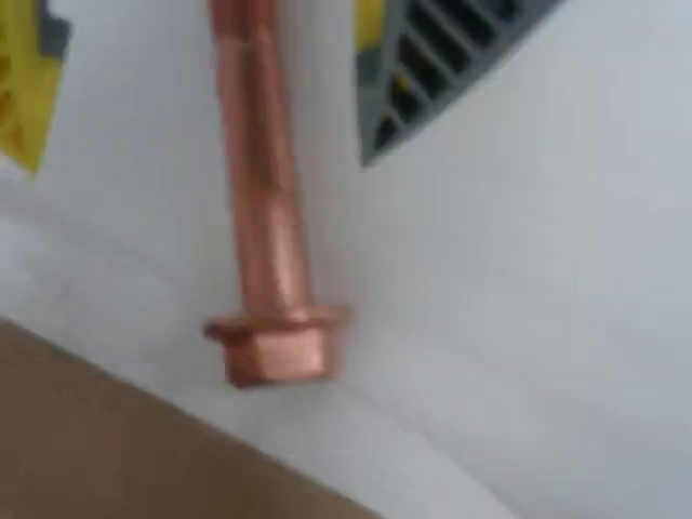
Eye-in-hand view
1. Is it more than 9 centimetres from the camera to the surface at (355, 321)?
Yes
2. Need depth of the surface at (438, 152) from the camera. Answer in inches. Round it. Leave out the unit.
6
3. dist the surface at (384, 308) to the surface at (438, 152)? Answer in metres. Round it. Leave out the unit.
0.05
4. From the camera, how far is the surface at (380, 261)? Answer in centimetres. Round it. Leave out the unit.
15
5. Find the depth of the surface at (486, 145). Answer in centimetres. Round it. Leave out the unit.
15
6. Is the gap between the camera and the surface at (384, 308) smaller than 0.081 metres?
No
